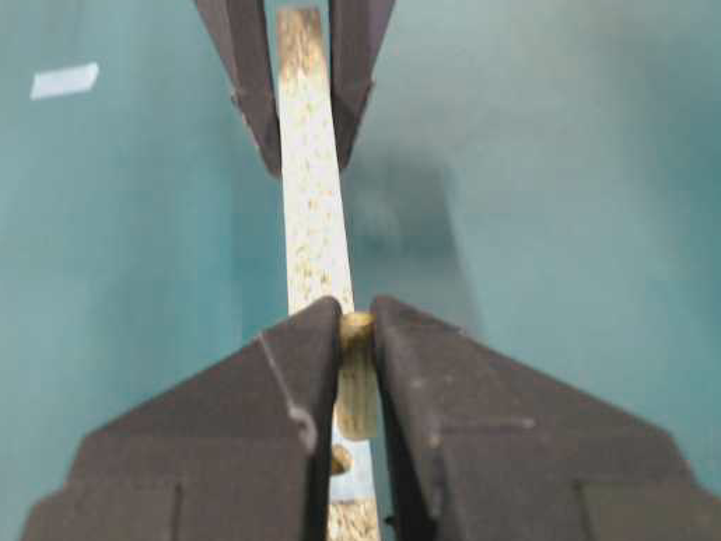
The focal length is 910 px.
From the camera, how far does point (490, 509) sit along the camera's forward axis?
83 mm

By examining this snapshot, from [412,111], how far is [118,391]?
17.3cm

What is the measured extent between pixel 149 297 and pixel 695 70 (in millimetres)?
250

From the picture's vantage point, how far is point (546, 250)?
0.31 metres

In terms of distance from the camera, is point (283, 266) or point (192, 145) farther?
point (192, 145)

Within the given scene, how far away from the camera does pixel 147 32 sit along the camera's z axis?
1.391 feet

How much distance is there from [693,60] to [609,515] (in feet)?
1.17

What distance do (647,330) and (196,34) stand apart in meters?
0.25

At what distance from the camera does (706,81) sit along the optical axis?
385mm

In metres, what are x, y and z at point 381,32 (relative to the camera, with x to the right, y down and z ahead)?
(0.006, -0.072, 0.280)

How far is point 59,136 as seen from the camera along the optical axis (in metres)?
0.36

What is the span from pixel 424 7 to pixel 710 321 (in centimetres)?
22.2

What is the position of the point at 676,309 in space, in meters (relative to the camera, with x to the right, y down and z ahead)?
(0.098, 0.012, 0.287)

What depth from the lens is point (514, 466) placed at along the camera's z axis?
0.09 meters

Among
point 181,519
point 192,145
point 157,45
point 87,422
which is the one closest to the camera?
point 181,519

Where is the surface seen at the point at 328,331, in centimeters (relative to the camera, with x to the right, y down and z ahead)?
(-0.5, 0.9, 13.8)

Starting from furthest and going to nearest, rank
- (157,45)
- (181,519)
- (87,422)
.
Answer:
1. (157,45)
2. (87,422)
3. (181,519)

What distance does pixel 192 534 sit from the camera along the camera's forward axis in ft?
0.26

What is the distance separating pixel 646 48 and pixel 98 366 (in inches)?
10.80

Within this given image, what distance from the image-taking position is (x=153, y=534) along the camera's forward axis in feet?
0.26

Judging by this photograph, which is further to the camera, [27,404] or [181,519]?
[27,404]

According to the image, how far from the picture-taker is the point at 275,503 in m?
0.09

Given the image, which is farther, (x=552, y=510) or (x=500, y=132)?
(x=500, y=132)
